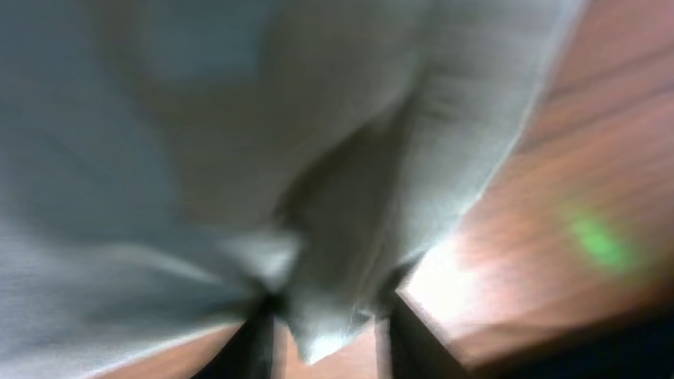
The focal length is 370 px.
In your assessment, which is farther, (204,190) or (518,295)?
(518,295)

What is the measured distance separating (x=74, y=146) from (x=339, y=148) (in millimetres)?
46

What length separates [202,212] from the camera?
0.073m

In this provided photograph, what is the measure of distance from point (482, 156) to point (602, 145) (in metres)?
0.029

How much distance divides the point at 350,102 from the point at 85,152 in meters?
0.046

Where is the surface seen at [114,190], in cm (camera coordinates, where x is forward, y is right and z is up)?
(6.5, -4.1, 0.0)

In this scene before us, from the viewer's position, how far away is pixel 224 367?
6.1cm

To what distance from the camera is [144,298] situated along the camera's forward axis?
8.4cm

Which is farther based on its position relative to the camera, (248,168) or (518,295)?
(518,295)

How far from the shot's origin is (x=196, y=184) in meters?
0.068

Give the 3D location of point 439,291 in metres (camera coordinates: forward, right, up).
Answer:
(0.106, 0.029, -0.029)

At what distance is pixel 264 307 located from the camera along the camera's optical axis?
88 mm

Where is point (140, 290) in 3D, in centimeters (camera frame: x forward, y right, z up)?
(8.2, -4.5, -2.3)

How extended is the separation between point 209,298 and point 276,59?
0.199ft

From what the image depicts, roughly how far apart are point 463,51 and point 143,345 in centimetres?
10.2

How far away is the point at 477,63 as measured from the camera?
0.208 feet

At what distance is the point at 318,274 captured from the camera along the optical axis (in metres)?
0.087

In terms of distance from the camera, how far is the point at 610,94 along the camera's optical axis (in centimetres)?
7.4

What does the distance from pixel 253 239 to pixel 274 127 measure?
0.027m

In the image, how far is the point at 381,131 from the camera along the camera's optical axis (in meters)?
0.069

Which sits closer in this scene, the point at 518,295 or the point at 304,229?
the point at 304,229
